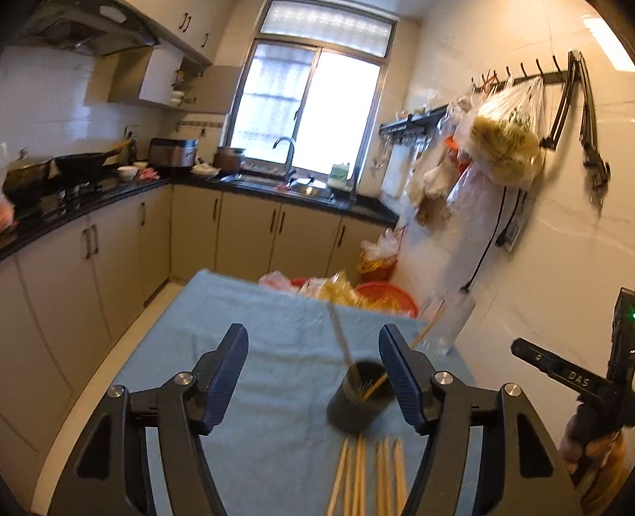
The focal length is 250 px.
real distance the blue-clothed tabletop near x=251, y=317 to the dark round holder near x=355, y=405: 301 millimeters
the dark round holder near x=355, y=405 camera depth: 285 millimeters
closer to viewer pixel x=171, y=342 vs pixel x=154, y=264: pixel x=171, y=342
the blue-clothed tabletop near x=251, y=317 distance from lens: 509 millimeters
